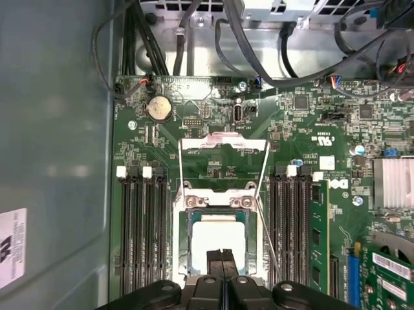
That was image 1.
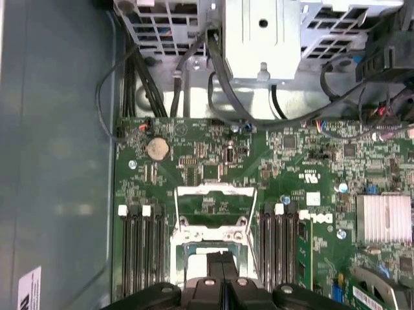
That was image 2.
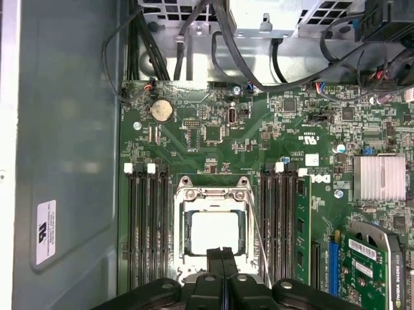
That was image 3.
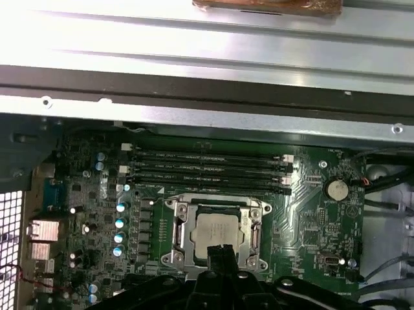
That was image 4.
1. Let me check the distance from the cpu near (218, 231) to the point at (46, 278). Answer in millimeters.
160
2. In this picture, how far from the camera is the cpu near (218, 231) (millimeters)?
239
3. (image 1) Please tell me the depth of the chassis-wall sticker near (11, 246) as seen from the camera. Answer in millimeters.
106
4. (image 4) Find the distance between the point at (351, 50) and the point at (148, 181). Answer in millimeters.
256
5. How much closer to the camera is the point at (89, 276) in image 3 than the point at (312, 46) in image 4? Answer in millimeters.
87
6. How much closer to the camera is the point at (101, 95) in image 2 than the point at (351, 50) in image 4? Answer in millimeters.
67
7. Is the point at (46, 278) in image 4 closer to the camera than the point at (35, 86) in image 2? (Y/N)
N.
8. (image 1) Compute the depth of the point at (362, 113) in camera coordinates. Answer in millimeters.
224
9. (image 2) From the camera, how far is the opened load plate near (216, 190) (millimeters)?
232
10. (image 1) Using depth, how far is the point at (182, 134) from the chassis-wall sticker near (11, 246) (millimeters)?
142
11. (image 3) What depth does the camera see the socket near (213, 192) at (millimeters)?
239
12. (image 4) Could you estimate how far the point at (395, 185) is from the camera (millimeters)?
258
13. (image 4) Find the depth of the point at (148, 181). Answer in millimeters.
246
